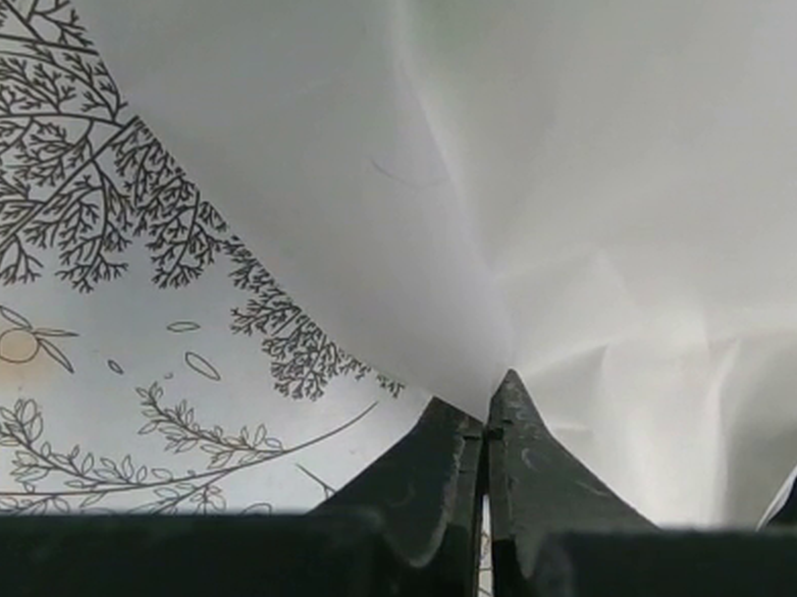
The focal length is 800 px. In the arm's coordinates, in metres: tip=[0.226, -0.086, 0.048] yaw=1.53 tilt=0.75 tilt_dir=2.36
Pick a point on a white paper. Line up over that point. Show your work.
White paper: at (594, 88)
Going straight down, the gripper lands at: (400, 320)
Offset right in the picture ≈ 0.052 m
Offset up in the picture ≈ 0.048 m
Picture right, in the arm's axes = (cos(yaw), sin(yaw)) = (cos(1.53), sin(1.53)) = (0.041, 0.999)
Picture up, in the arm's axes = (-sin(yaw), cos(yaw)) = (-0.999, 0.041)
Move = offset right × picture right + offset up × picture up = 0.052 × (0.041, 0.999) + 0.048 × (-0.999, 0.041) = (-0.046, 0.054) m
Target = tip + move = (0.226, -0.086) + (-0.046, 0.054) = (0.180, -0.032) m
Length of the move = √((-0.046)² + 0.054²) = 0.071 m
Lined up before moving (within 0.02 m)? 0.071 ≥ 0.02, so no
